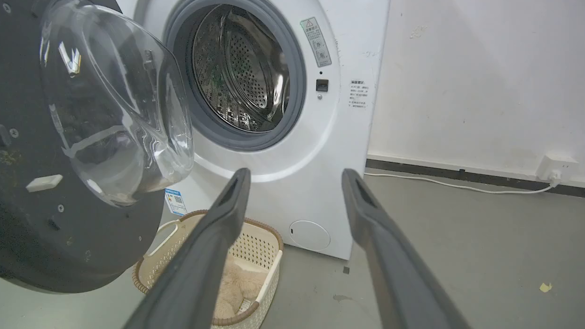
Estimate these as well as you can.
- Checking: how far is point (227,125) from point (347,80)?
1) 209mm
2) 622mm
3) 361mm
- 3)
- depth of point (227,125)
1) 168mm
2) 1208mm
3) 626mm
4) 324mm
- 3)
- Range to point (34,216)?
1) 178mm
2) 916mm
3) 307mm
4) 530mm
- 1)
- How far does the camera sit from point (482,91)?
1) 770mm
2) 1627mm
- 1)
- How far does the camera sit from point (101,177)?
1) 1611mm
2) 470mm
3) 870mm
4) 254mm
- 4)
